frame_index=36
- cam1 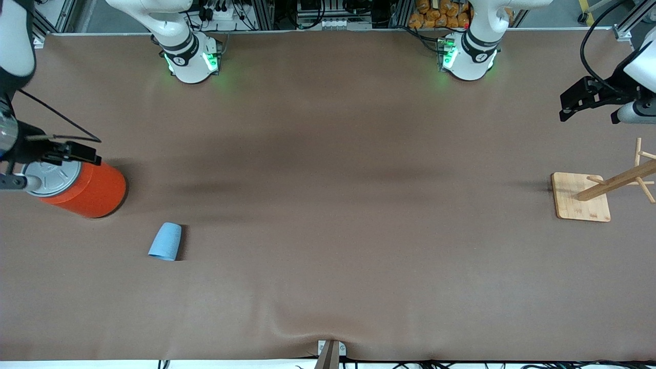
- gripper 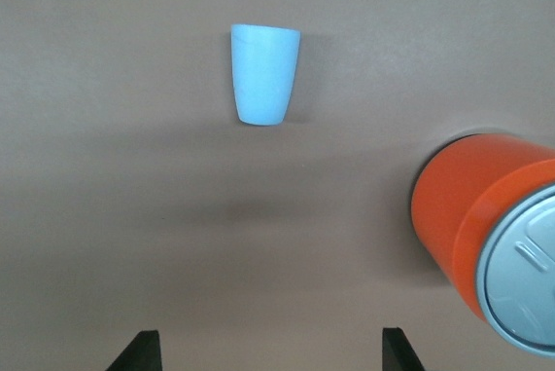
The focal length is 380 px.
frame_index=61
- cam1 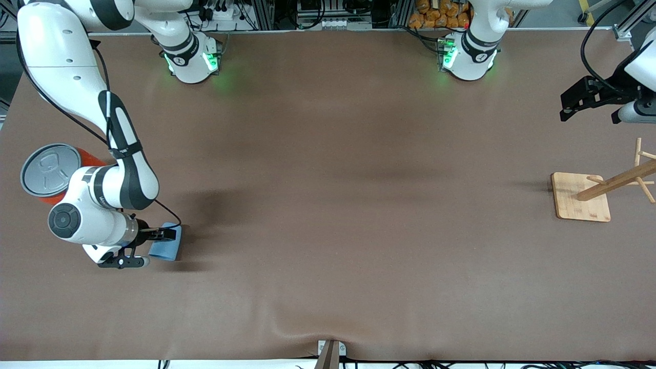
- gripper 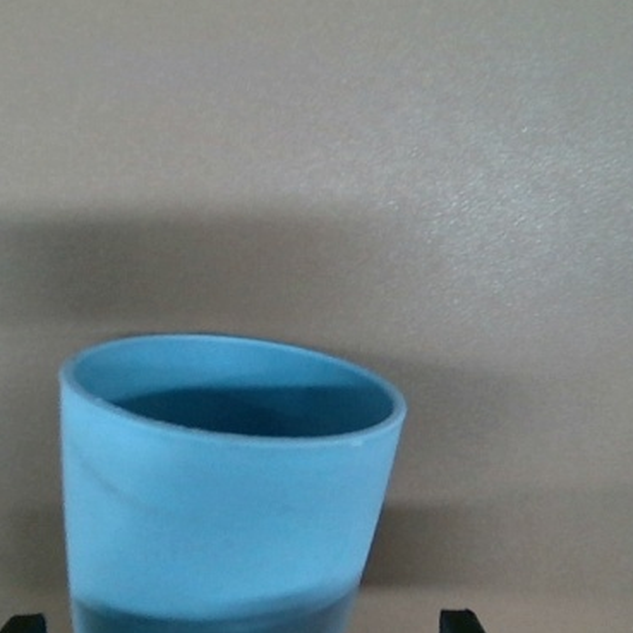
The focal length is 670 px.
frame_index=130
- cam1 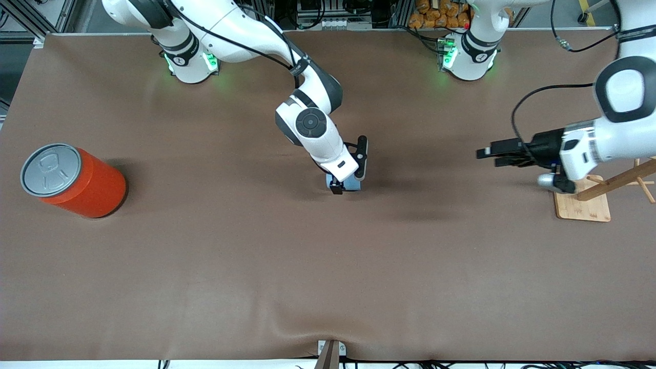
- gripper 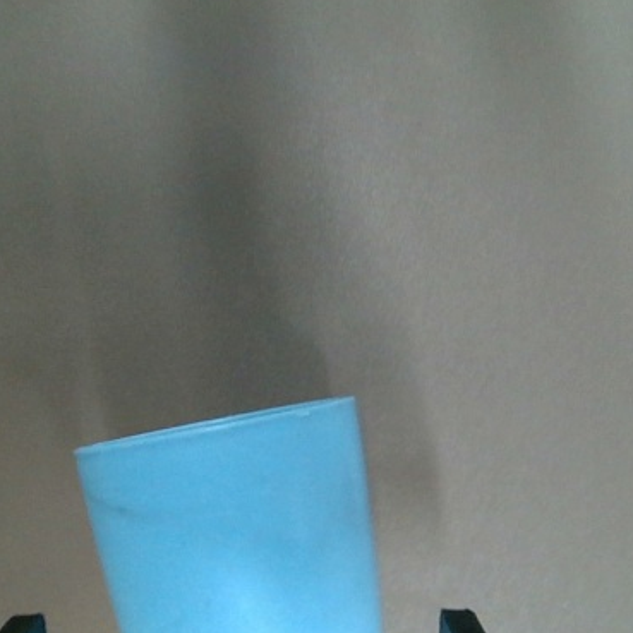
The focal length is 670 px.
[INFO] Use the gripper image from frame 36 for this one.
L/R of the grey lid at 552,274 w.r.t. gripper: Right
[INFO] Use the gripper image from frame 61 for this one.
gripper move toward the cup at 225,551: Left: 0.1in, then up: 1.1in, then back: 1.1in
